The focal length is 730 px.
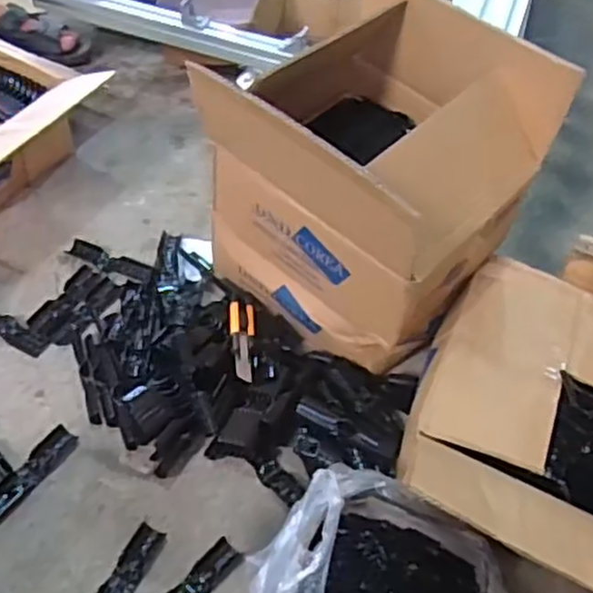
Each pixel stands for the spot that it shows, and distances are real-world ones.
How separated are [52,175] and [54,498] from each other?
57.3 cm

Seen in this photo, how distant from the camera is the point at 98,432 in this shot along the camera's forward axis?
0.893 metres

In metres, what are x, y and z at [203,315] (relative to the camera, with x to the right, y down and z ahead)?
(-0.125, 0.026, 0.979)

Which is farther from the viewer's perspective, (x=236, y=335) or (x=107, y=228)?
(x=107, y=228)

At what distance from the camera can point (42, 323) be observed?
98.5 centimetres

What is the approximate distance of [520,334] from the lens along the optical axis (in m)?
0.902

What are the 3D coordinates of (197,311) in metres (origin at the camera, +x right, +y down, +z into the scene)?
(-0.134, 0.021, 0.982)

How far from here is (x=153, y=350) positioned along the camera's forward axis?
919 mm

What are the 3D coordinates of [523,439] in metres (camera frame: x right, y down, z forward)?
(0.246, 0.156, 0.784)

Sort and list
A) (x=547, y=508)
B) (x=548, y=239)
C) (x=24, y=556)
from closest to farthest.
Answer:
(x=547, y=508) < (x=24, y=556) < (x=548, y=239)

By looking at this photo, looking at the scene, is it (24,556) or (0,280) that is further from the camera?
(0,280)

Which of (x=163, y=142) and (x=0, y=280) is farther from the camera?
(x=163, y=142)

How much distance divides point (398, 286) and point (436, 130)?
0.584 feet

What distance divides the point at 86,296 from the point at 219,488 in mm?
342

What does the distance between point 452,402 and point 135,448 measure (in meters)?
0.377

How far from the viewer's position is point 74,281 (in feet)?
3.418

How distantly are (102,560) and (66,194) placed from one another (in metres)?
0.581

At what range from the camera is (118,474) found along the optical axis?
33.72 inches

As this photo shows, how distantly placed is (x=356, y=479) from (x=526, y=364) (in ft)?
0.855

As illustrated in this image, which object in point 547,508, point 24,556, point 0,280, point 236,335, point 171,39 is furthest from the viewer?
point 171,39

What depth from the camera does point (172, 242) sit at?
3.658ft

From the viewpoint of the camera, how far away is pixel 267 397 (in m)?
0.890

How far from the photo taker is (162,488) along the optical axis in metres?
0.852
